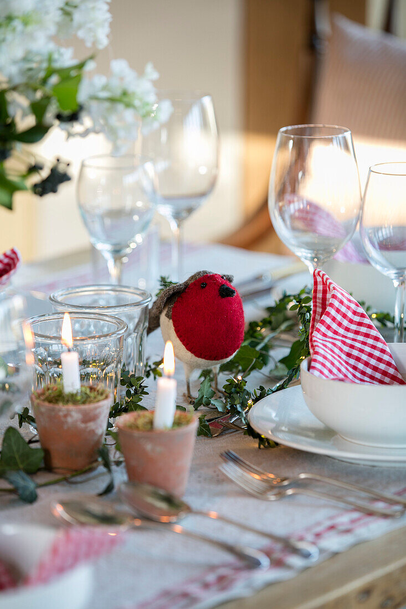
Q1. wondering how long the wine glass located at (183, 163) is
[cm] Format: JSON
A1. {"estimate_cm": 22.8}

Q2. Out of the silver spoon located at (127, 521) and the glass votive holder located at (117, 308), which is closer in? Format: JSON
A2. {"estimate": "silver spoon"}

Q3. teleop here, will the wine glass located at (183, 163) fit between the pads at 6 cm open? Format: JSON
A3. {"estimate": false}

